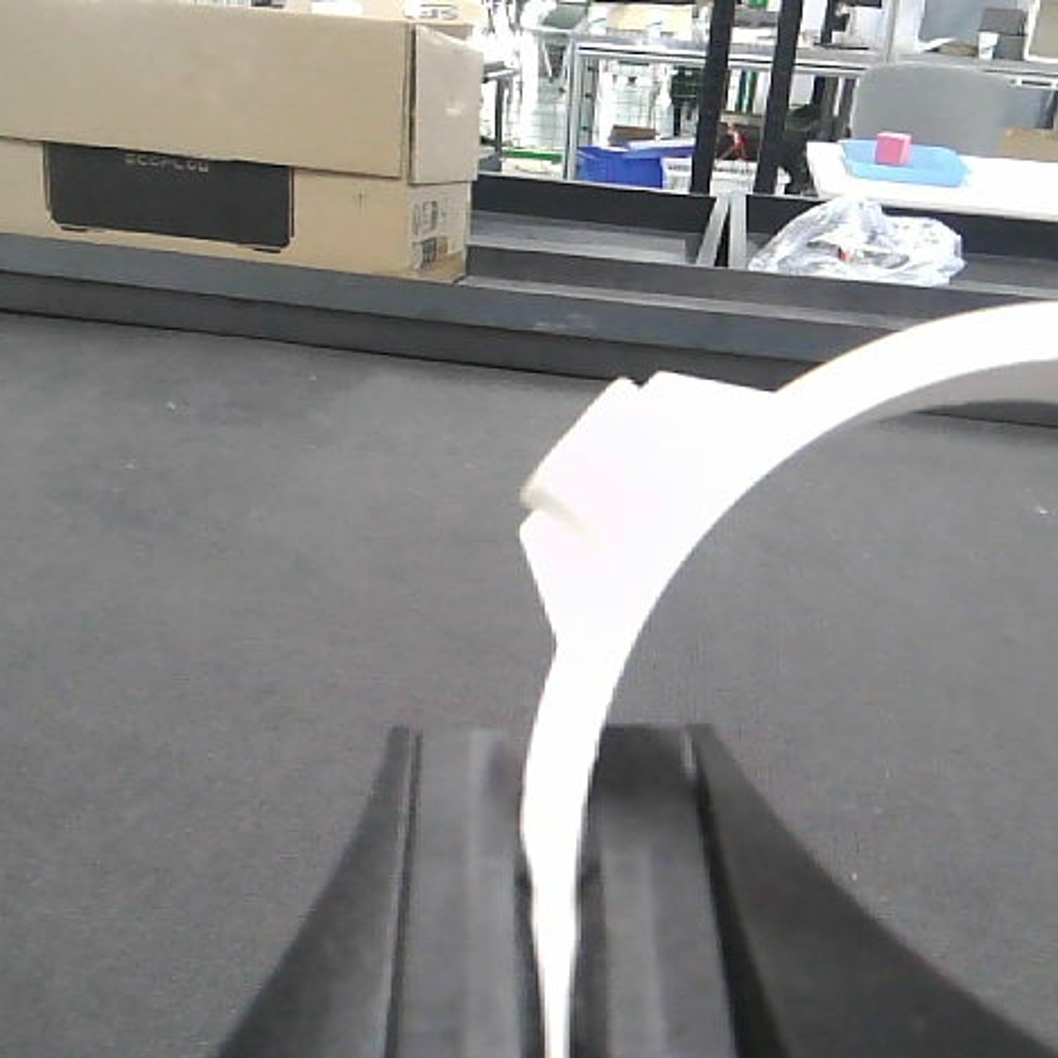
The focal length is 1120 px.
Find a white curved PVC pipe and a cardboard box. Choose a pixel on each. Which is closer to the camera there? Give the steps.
White curved PVC pipe: at (658, 457), depth ≈ 12.8 cm
Cardboard box: at (12, 186), depth ≈ 108.3 cm
Compare the depths: 12.8 < 108.3
Closer: white curved PVC pipe
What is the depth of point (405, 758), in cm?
10.5
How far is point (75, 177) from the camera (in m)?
1.07
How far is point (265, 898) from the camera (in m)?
0.48
